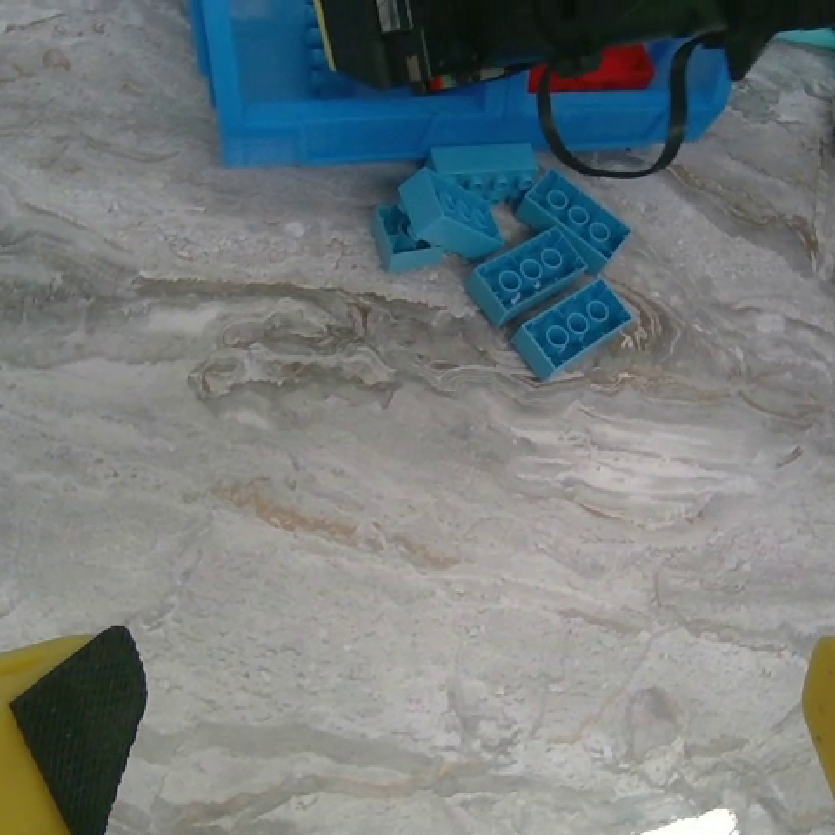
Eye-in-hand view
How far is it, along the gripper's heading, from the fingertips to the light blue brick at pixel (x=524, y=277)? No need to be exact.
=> I'd say 31 centimetres.
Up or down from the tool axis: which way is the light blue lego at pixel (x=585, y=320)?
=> You'd move down.
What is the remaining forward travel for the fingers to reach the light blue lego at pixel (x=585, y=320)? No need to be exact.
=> Something like 30 centimetres.
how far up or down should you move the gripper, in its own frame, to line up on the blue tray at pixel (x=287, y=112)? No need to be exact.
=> That's 6 centimetres up, gripper frame.
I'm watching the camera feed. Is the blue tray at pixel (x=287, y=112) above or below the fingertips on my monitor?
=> The blue tray at pixel (x=287, y=112) appears above the fingertips in the picture.
